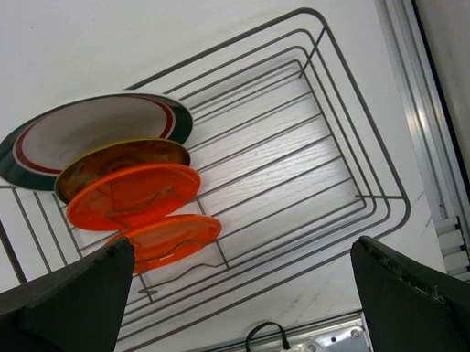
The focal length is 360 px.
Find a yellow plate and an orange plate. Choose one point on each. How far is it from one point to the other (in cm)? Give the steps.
Yellow plate: at (122, 154), depth ≈ 36.6 cm
Orange plate: at (134, 196), depth ≈ 41.2 cm
Difference across the image ≈ 4.3 cm
Depth difference = 41.2 − 36.6 = 4.6 cm
Total distance = √(difference across the image² + depth difference²) = √(4.3² + 4.6²) = 6.3 cm
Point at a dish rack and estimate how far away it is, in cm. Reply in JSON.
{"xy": [293, 164], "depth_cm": 47.3}
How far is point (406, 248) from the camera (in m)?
0.469
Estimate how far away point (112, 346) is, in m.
0.124
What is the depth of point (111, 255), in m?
0.123
